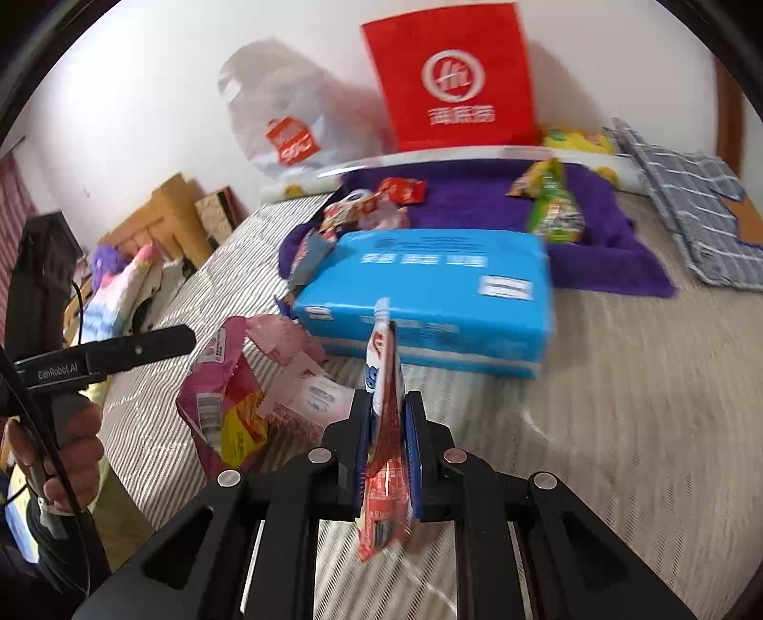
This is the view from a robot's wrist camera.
Prompt: Hey, could you tell me where the red-and-white snack packet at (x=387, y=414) sits relative to the gripper camera? Give me x, y, z in cm, with the axes defined as x right, y down, z forward.
Response: 0.0, 3.4, 11.0

